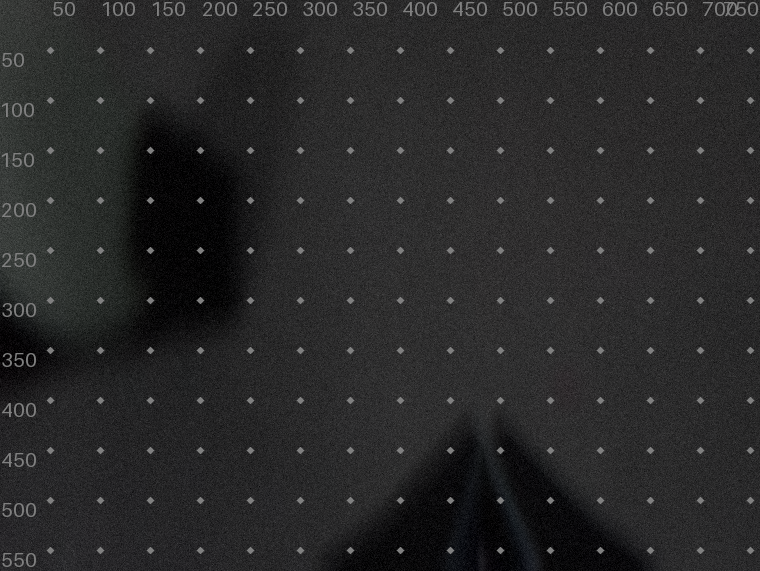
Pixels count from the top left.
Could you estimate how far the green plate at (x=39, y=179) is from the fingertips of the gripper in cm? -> 31.5 cm
